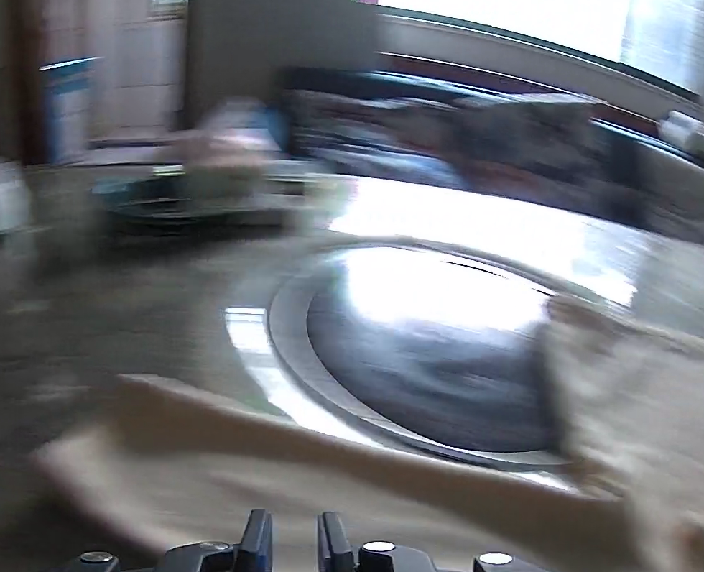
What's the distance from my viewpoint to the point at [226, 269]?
Around 35.5 cm.

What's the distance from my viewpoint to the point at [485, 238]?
Around 48.7 cm.

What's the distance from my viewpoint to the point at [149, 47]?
Around 351.4 cm.

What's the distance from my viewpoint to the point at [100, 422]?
Around 20.4 cm.

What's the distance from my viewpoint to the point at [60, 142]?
Around 277.9 cm.

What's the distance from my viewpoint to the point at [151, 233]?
Around 38.9 cm.

